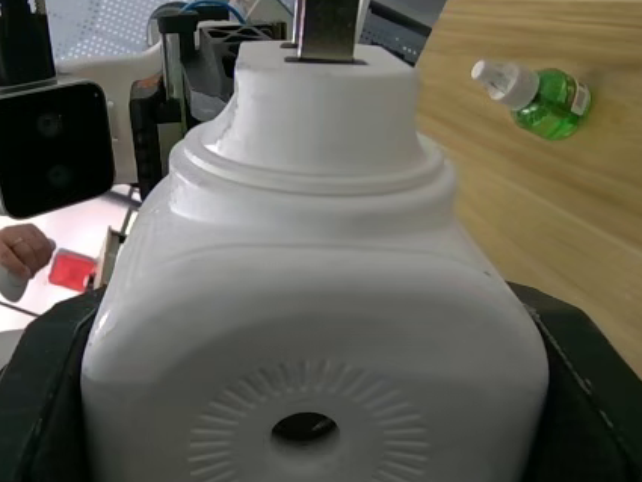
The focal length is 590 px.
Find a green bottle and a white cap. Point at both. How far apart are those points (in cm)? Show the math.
Green bottle: pixel (549, 101), depth ≈ 40.8 cm
White cap: pixel (512, 85), depth ≈ 40.8 cm
Offset in the image plane ≈ 2.8 cm
Depth offset = 40.8 - 40.8 = 0.0 cm
Total distance = sqrt(offset in the image plane^2 + depth offset^2) = sqrt(2.8^2 + 0.0^2) = 2.8 cm
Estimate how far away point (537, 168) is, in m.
0.432
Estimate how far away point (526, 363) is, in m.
0.067
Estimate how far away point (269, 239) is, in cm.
6.7
